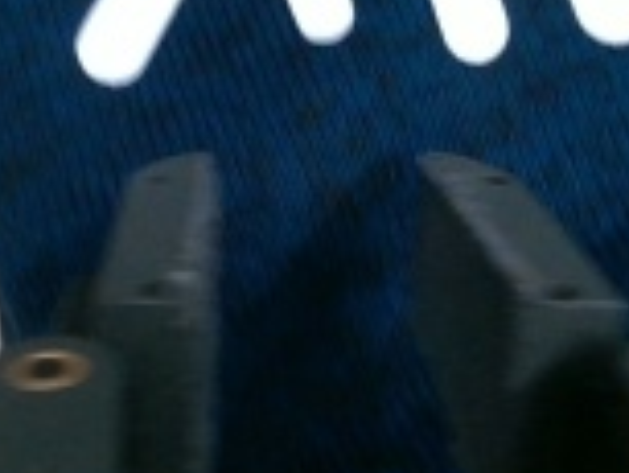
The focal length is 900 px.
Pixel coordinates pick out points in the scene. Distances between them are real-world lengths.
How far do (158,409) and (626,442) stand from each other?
38 millimetres

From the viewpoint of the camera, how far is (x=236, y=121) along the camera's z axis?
13.3cm

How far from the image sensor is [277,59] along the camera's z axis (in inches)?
5.33

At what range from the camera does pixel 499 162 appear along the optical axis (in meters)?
0.138

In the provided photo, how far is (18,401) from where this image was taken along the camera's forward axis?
6.4cm

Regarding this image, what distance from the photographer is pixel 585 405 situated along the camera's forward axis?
7.9 cm

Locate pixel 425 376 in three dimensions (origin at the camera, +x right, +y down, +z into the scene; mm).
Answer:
(14, 18, 117)

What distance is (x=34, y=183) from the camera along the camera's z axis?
4.94 inches

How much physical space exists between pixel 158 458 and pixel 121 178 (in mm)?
56

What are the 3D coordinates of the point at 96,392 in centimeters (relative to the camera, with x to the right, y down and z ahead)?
(-1.6, 1.1, 6.5)

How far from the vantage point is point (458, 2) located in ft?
0.465

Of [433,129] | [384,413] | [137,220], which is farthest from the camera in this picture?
[433,129]

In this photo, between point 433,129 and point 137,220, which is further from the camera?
point 433,129

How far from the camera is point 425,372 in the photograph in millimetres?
118

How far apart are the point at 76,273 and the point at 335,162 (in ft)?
0.136

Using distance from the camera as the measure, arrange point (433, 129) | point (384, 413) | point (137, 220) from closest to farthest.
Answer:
1. point (137, 220)
2. point (384, 413)
3. point (433, 129)

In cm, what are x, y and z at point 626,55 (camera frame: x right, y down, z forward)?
(5.0, -2.9, 14.7)

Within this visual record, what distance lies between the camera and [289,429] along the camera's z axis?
12.0 cm

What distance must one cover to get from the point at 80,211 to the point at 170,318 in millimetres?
53
